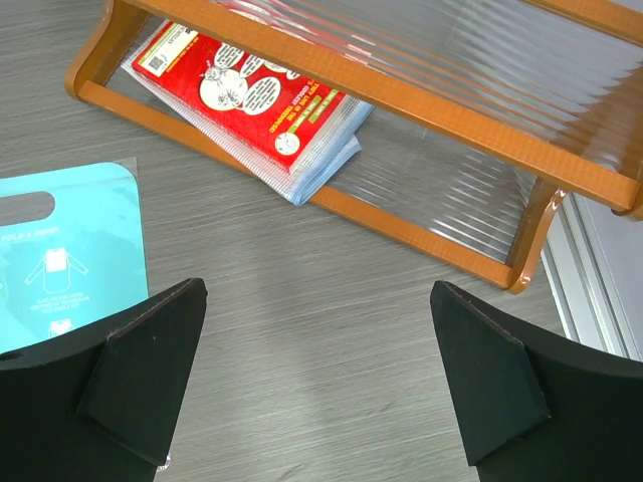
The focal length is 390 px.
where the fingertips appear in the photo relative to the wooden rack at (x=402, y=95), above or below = below
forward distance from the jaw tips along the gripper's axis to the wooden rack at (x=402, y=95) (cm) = 15.6
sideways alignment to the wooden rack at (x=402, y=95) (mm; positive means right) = 54
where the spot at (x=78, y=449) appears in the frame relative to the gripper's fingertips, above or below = below
